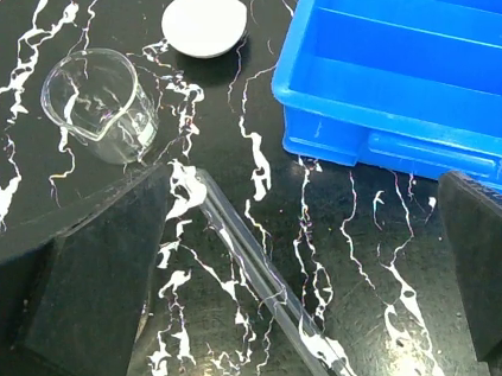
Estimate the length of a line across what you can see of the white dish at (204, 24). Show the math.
Physical span ≈ 6.6 cm
Edges: (161, 24), (246, 24)
Span in the image = 246 − 161 = 85 px
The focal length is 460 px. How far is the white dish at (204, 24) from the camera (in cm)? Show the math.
Distance = focal length × physical span ÷ span in the image = 460 × 6.6 ÷ 85 = 35.7 cm
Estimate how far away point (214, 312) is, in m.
0.292
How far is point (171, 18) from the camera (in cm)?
36.7
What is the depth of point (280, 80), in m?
0.270
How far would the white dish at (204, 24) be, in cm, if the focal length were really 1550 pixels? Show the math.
Distance = focal length × physical span ÷ span in the image = 1550 × 6.6 ÷ 85 = 120.4 cm
